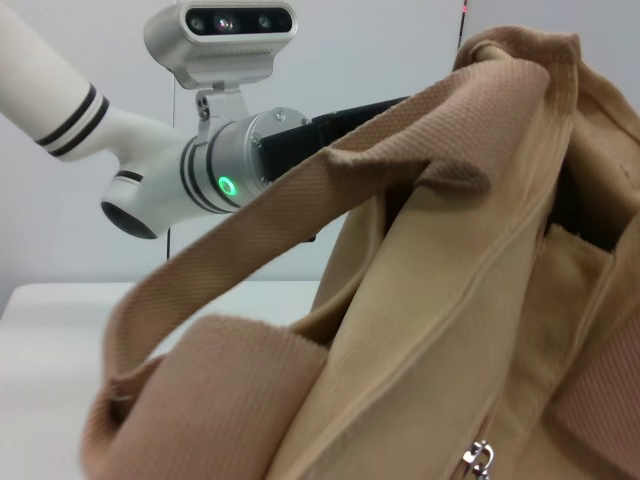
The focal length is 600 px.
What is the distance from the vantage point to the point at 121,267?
31.58 inches

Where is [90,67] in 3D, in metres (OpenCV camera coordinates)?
(-0.291, -0.214, 0.753)

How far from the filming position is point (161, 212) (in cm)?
41.6

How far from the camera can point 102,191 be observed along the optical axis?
0.765 metres

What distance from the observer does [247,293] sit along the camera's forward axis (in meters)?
0.799

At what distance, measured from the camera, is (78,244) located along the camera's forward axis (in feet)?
2.554

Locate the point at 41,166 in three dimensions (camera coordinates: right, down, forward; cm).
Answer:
(-34.5, -9.1, 74.0)

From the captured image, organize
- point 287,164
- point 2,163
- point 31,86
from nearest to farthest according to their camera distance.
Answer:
point 287,164 → point 31,86 → point 2,163

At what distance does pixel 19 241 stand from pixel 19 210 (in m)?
0.039

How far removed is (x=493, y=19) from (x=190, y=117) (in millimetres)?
432

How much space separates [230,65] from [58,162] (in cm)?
49.8

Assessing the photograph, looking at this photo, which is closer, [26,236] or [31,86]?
[31,86]

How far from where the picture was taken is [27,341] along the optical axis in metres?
0.622

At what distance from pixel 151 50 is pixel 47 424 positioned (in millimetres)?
327

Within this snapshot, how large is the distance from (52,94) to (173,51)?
15.0cm

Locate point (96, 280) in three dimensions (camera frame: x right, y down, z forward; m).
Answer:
(-0.302, 0.051, 0.799)

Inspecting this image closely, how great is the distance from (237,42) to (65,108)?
16.9cm

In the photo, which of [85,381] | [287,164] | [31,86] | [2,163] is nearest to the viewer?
[287,164]

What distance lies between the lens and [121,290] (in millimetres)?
777

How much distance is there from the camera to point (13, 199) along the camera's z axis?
742 millimetres

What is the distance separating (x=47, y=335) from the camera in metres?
0.640

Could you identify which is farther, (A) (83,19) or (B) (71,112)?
(A) (83,19)

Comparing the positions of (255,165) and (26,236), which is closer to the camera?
(255,165)
